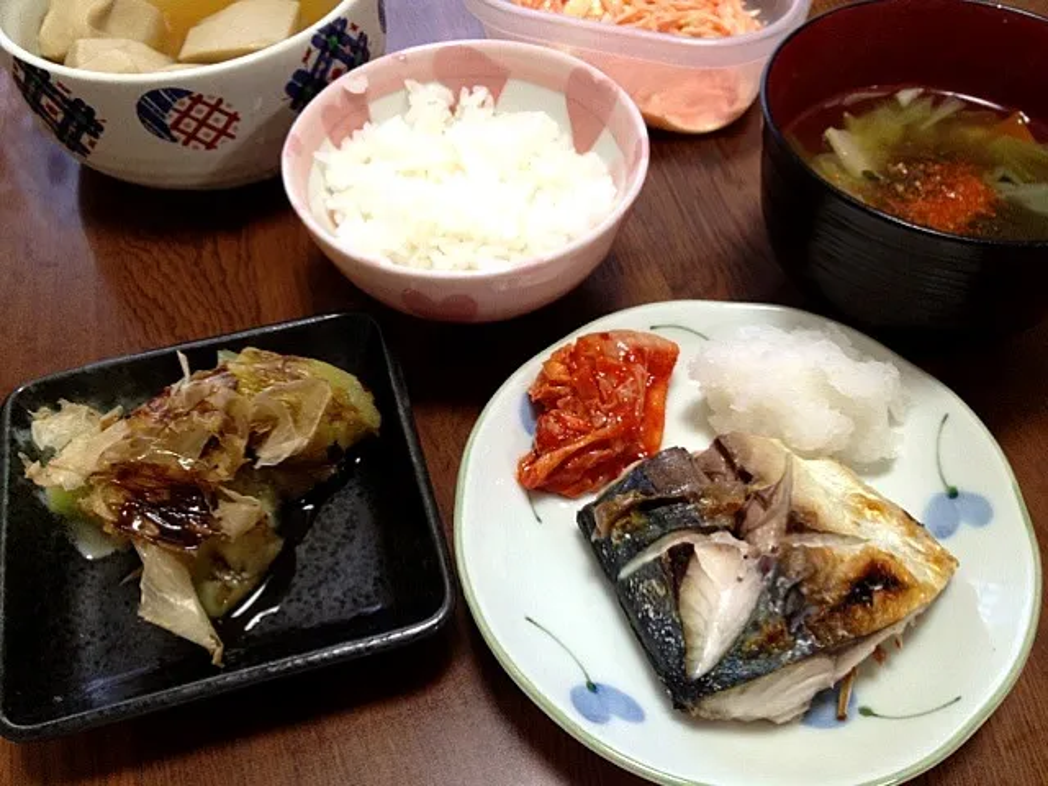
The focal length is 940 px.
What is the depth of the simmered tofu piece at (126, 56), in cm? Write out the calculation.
Endpoints: (64, 63), (174, 63)
Real size ≈ 4.2 cm
Size in the image = 174 − 64 = 110 px
Depth = focal length × real size ÷ size in the image = 940 × 4.2 ÷ 110 = 35.9 cm
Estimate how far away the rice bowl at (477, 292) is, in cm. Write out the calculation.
Endpoints: (281, 175), (647, 175)
Real size ≈ 13.7 cm
Size in the image = 647 − 281 = 366 px
Depth = focal length × real size ÷ size in the image = 940 × 13.7 ÷ 366 = 35.2 cm
